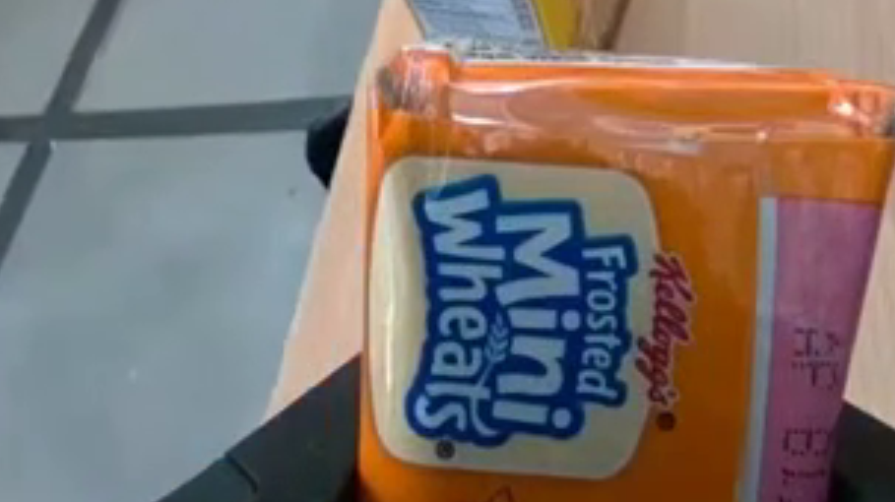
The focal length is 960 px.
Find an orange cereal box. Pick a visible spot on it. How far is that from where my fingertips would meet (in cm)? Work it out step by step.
Where the fingertips would meet: at (568, 385), depth ≈ 11.0 cm
Orange cereal box: at (627, 199), depth ≈ 6.9 cm
Forward = object depth - fingertip depth = 6.9 - 11.0 = -4.1 cm
Right of the fingertips ≈ 0.1 cm
Down from the fingertips ≈ -2.0 cm
Total distance = sqrt(forward^2 + right^2 + down^2) = sqrt((-4.1)^2 + 0.1^2 + (-2.0)^2) = 4.6 cm
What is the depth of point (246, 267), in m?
1.567
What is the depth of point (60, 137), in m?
1.892
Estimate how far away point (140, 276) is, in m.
1.632
